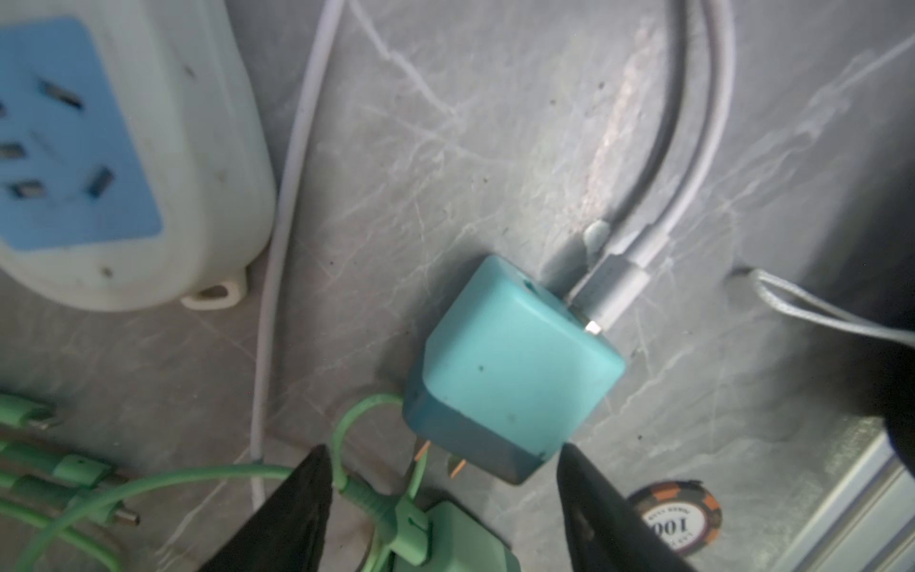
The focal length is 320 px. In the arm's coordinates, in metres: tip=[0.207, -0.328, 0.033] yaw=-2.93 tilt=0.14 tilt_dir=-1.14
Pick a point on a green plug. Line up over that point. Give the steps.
Green plug: at (461, 539)
Where the gripper would land: (450, 414)
Offset right in the picture: about 0.004 m
Offset up in the picture: about -0.039 m
Picture right, in the arm's axes = (cos(yaw), sin(yaw)) = (cos(-2.93), sin(-2.93)) = (-0.978, -0.210)
Picture up, in the arm's axes = (-sin(yaw), cos(yaw)) = (0.210, -0.978)
Move = offset right * picture right + offset up * picture up = 0.004 * (-0.978, -0.210) + (-0.039) * (0.210, -0.978) = (-0.012, 0.037) m
New position = tip + move = (0.207, -0.328) + (-0.012, 0.037) = (0.195, -0.291) m
Length of the move = sqrt((-0.012)^2 + 0.037^2) = 0.039 m
Lined up to begin with (within 0.02 m)? 0.039 >= 0.02, so no
